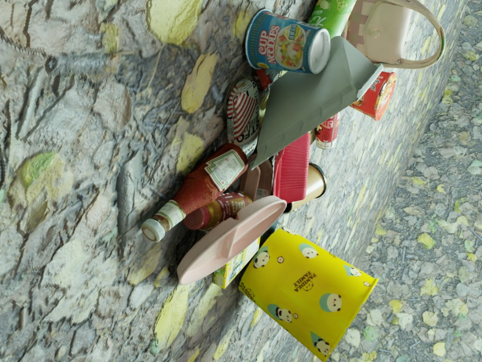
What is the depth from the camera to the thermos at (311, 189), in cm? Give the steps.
Edges: (312, 163), (286, 212)
Actual span across the view: about 12.9 cm
Span in pixels = sqrt((312 - 286)^2 + (212 - 163)^2) = 55 px
Focal length: about 550 px
Distance = focal length * actual span / span in pixels = 550 * 12.9 / 55 = 129.0 cm
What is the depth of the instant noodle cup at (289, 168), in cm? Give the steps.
Edges: (294, 141), (288, 203)
Actual span across the view: about 12.3 cm
Span in pixels = sqrt((294 - 288)^2 + (203 - 141)^2) = 62 px
Distance = focal length * actual span / span in pixels = 550 * 12.3 / 62 = 109.1 cm
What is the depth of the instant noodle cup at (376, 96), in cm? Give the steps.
Edges: (393, 72), (368, 115)
Actual span across the view: about 13.6 cm
Span in pixels = sqrt((393 - 368)^2 + (115 - 72)^2) = 50 px
Distance = focal length * actual span / span in pixels = 550 * 13.6 / 50 = 149.6 cm
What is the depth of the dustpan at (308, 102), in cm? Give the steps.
Edges: (249, 165), (382, 67)
Actual span across the view: about 28.1 cm
Span in pixels = sqrt((382 - 249)^2 + (165 - 67)^2) = 165 px
Distance = focal length * actual span / span in pixels = 550 * 28.1 / 165 = 93.7 cm
